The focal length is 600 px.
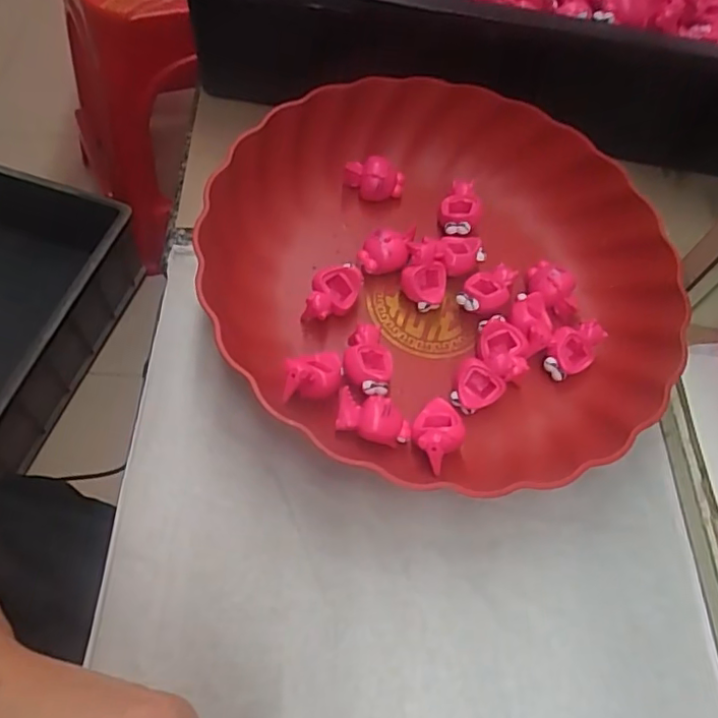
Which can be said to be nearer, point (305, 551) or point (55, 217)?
point (305, 551)

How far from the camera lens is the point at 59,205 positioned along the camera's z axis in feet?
3.564

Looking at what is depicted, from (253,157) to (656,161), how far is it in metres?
0.285

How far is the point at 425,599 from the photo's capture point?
0.857 feet

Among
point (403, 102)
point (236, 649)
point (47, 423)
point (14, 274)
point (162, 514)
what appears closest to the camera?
point (236, 649)

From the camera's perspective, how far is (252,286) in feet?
1.070

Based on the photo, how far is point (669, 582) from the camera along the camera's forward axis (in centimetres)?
28.0

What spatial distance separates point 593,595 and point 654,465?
0.079m

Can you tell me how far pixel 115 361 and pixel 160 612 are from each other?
37.61 inches

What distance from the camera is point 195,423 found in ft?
0.945

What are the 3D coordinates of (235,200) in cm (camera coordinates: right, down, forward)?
(-6.5, -8.3, 31.6)

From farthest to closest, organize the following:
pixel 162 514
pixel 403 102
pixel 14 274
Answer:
pixel 14 274 → pixel 403 102 → pixel 162 514

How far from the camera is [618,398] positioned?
0.991 feet

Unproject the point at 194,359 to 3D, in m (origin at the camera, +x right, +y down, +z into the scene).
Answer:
(-0.083, 0.000, 0.303)

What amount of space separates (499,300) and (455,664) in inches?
7.10

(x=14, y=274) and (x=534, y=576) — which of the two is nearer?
(x=534, y=576)

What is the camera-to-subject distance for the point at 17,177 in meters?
1.060

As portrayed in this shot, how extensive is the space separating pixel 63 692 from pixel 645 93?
415 mm

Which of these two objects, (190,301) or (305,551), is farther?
(190,301)

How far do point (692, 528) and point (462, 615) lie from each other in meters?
0.124

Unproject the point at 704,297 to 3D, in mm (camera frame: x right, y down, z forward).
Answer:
(181, -32, 313)

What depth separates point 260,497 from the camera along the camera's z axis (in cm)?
27.6

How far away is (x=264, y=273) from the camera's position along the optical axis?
1.081 ft
